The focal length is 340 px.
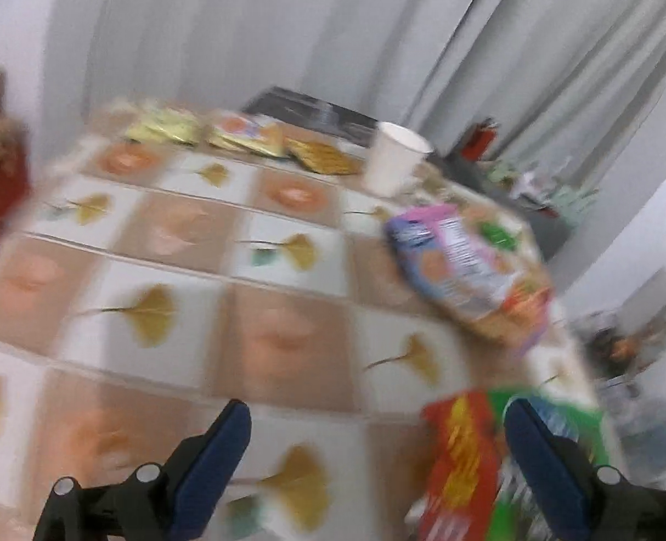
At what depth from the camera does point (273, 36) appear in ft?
2.892

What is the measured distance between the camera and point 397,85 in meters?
0.956

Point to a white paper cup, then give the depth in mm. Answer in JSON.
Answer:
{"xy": [395, 157], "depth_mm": 400}

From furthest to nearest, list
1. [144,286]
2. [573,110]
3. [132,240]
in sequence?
[573,110], [132,240], [144,286]

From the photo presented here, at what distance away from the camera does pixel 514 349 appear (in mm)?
311

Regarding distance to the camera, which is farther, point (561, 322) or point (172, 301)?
point (561, 322)

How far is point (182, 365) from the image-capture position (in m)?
0.187

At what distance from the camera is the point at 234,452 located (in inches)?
3.60

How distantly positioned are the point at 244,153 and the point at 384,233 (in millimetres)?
205

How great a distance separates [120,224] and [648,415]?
1927 millimetres

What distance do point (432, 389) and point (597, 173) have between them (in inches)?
61.93

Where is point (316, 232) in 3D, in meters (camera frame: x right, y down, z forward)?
(-0.017, -0.037, 0.333)

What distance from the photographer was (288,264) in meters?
0.285

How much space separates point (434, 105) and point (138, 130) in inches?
39.20

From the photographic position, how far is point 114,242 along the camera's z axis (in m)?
0.235

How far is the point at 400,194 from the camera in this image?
47.2 centimetres

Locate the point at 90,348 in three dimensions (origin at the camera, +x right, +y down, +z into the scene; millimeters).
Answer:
(-154, 41, 169)

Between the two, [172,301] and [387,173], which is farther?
[387,173]

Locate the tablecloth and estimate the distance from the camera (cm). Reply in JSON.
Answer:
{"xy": [164, 252], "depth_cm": 24.7}
